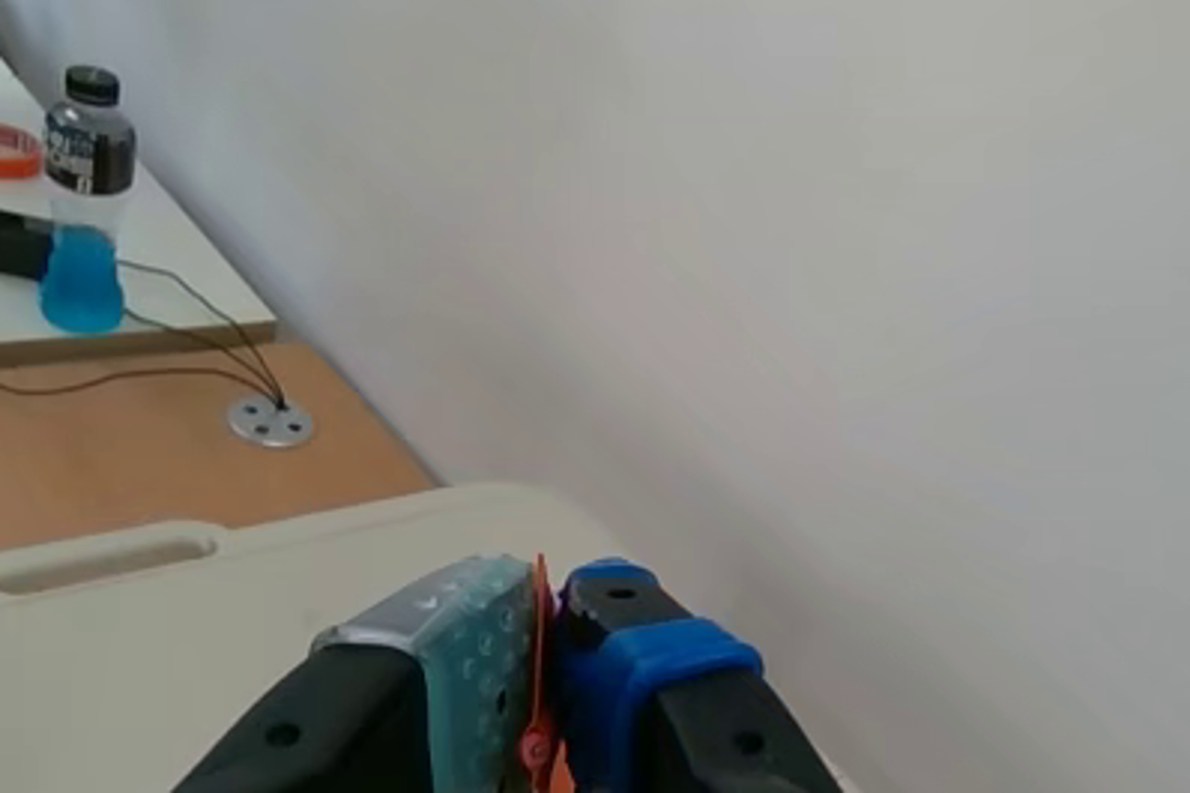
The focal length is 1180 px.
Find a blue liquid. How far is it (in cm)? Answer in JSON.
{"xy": [85, 300], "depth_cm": 101.3}
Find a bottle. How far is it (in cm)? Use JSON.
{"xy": [91, 136], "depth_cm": 91.4}
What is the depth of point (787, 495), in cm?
77.1
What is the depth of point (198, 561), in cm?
56.8
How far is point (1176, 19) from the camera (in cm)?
53.3
